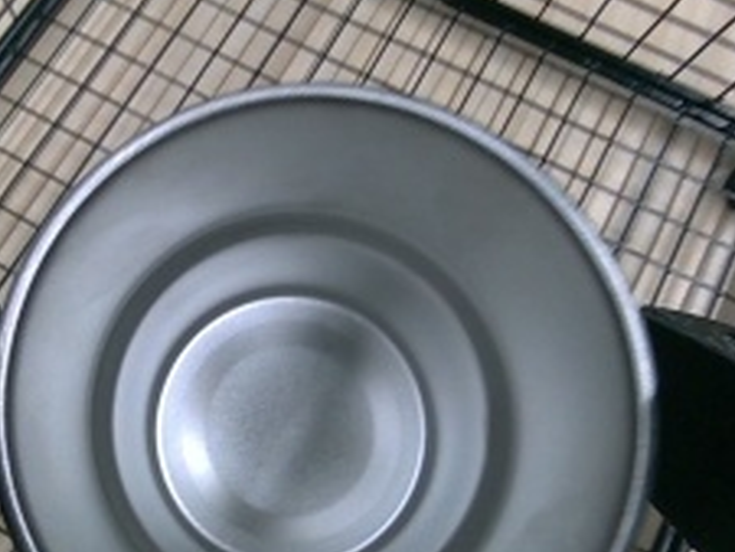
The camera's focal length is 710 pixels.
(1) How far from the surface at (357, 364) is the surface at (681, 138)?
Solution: 151 mm.
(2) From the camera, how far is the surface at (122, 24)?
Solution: 197 mm.
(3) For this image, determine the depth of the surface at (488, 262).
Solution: 87 mm.
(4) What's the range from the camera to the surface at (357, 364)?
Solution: 92 mm.
